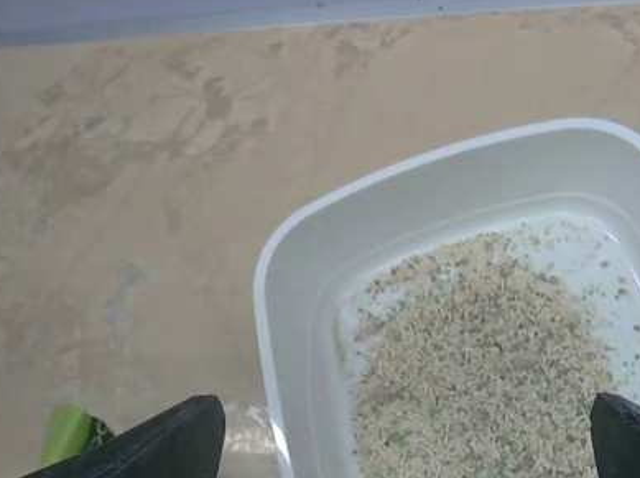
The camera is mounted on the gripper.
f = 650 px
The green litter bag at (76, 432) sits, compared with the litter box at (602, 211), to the left in the photo.
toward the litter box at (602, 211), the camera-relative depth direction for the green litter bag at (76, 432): farther
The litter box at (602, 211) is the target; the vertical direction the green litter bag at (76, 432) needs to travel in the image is up.
